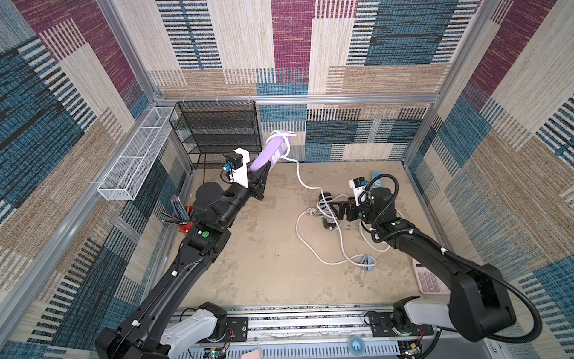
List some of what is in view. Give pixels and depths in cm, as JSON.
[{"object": "blue binder clip", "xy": [366, 262], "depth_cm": 87.0}, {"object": "pens in red cup", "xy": [181, 213], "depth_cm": 91.4}, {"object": "black wire shelf rack", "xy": [204, 127], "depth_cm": 108.4}]
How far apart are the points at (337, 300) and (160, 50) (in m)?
1.09
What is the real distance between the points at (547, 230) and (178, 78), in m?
1.27
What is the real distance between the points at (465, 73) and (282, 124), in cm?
74.2
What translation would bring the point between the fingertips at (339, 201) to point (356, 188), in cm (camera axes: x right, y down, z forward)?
3.6, -5.0, -9.8
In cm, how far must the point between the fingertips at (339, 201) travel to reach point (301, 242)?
23.2
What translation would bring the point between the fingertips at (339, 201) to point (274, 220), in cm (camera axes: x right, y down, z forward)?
-25.7, 9.7, 15.7
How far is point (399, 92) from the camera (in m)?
0.96
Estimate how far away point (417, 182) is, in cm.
118.3
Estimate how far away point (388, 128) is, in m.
1.11
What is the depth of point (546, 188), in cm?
58.2
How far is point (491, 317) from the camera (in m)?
0.42
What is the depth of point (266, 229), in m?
0.99
